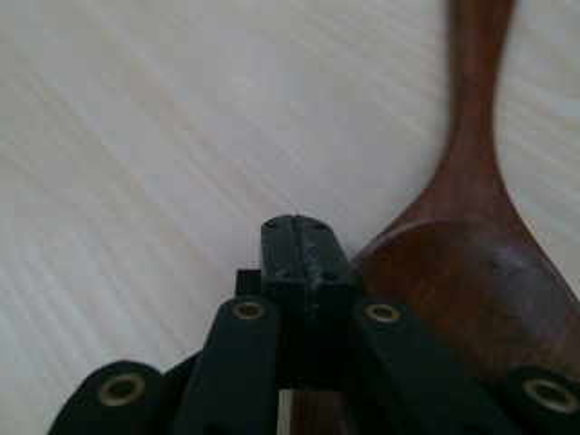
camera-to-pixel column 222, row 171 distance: 0.134 m
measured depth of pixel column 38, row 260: 0.124 m
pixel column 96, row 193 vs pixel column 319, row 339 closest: Pixel column 319, row 339
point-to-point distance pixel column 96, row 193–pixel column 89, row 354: 0.054 m
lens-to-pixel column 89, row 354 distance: 0.115 m
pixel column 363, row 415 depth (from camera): 0.067 m
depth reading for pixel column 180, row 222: 0.128 m
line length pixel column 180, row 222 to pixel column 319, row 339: 0.071 m
